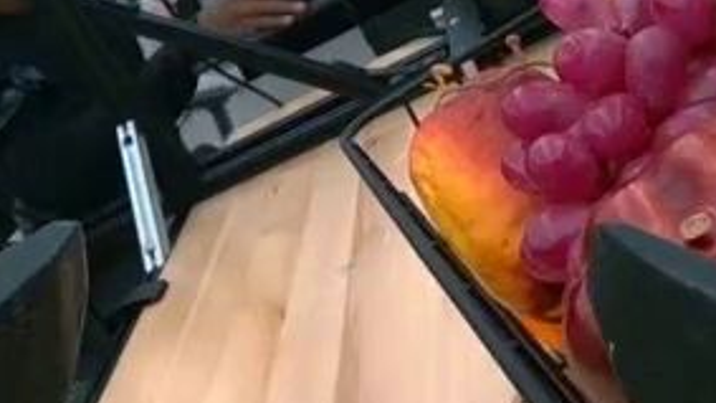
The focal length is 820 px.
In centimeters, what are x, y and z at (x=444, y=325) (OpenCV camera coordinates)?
(4.4, 6.3, 44.4)

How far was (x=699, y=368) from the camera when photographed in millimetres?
91

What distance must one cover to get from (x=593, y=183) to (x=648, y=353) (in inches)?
5.13

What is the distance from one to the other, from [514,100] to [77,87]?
0.765 metres

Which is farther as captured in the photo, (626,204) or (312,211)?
(312,211)

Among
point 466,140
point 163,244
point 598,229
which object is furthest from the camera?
point 163,244

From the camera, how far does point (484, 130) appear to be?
0.274 metres

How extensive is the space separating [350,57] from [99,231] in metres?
0.422

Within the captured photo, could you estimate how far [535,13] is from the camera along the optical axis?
2.256ft

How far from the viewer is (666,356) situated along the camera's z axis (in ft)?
0.317

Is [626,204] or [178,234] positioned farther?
[178,234]

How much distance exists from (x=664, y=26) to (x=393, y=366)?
0.258 m

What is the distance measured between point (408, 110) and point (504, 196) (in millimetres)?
475

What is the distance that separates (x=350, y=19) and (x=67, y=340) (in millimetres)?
1029

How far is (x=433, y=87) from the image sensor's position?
746 mm

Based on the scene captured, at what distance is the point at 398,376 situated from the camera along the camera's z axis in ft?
1.408

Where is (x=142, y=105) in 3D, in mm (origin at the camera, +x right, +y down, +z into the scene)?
(-211, -94, 781)

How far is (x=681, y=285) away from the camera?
0.092 meters

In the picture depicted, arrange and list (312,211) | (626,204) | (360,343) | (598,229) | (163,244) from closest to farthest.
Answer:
(598,229) < (626,204) < (360,343) < (312,211) < (163,244)

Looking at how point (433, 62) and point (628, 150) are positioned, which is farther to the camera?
point (433, 62)

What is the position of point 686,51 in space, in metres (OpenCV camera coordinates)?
(0.086, -0.040, 0.223)

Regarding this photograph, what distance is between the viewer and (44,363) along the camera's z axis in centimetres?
8.9

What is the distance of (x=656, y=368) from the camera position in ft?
0.325
